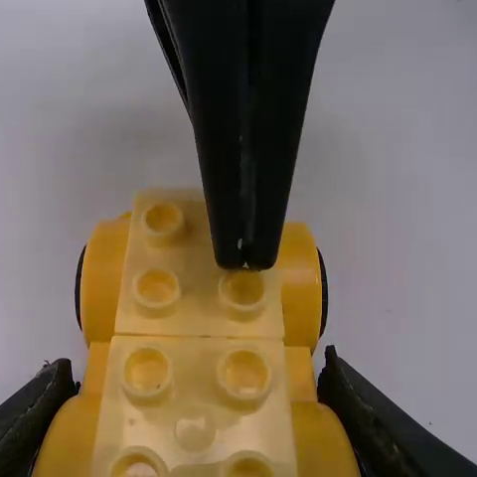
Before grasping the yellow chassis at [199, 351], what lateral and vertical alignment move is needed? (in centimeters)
Right by 0.2 centimetres, up by 2.6 centimetres
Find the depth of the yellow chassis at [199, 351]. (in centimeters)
6.7 centimetres
